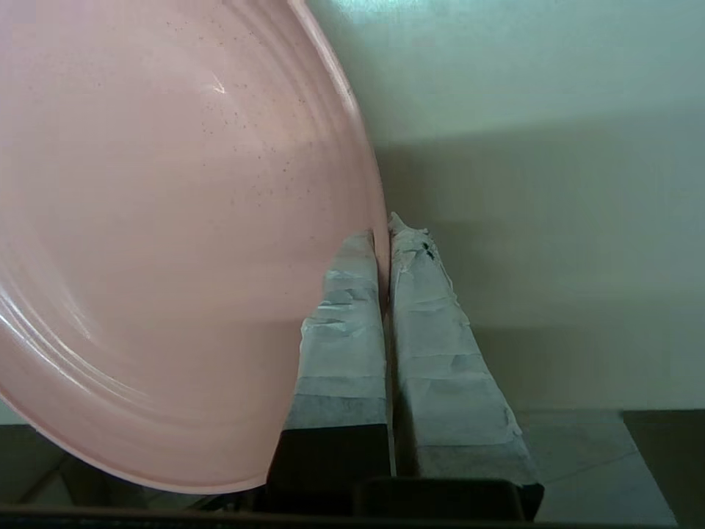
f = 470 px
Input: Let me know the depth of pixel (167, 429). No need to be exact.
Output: Around 19cm
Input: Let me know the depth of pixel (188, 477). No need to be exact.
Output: Around 18cm
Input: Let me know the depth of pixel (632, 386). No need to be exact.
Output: Around 16cm
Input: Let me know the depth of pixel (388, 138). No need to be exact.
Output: Around 15cm
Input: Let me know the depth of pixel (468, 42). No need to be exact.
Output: Around 13cm
